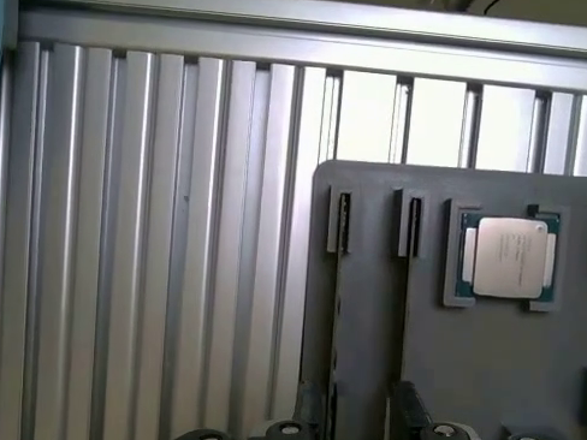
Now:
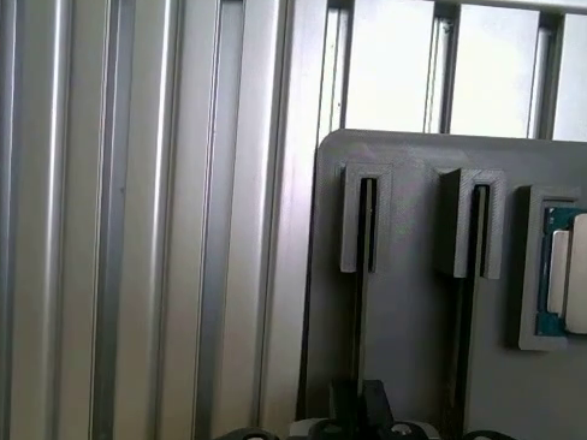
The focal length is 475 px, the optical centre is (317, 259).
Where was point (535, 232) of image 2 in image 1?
[454, 229]
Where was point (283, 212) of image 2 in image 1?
[293, 213]
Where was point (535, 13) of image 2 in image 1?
[464, 84]
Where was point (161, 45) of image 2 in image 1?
[215, 103]
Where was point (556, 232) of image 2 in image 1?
[468, 229]
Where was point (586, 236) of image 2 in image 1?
[486, 232]
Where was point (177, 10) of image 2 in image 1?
[225, 79]
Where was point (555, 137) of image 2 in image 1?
[475, 166]
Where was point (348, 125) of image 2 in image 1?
[337, 157]
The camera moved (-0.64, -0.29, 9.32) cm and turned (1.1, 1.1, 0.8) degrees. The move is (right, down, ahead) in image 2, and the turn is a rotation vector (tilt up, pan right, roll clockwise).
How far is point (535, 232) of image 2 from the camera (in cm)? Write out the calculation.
Same point in image 1: (454, 229)
Lens distortion: small
Without the rotation = (454, 229) rotated by (-1.1, -1.1, -0.8) degrees = (444, 236)
Parallax in x = 444 - 535 = -91 px
Pixels from centre = 444 - 317 = 127 px
Depth = (focal length * move right - pixels from centre * move ahead) / parallax = (475 * (-0.64) - 127 * 9.32) / (-91) = (-304 - 1183.64) / (-91) = -1487.64 / (-91) = 16.3 cm
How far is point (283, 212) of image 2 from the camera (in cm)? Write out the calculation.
Same point in image 1: (293, 213)
Lens distortion: small
Without the rotation = (293, 213) rotated by (-1.1, -1.1, -0.8) degrees = (283, 223)
Parallax in y = 223 - 212 = 11 px
Pixels from centre = 223 - 259 = -36 px
Depth = (focal length * move down - pixels from centre * move ahead) / parallax = (475 * (-0.29) - (-36) * 9.32) / 11 = (-137.75 - (-335.52)) / 11 = 197.77 / 11 = 18.0 cm
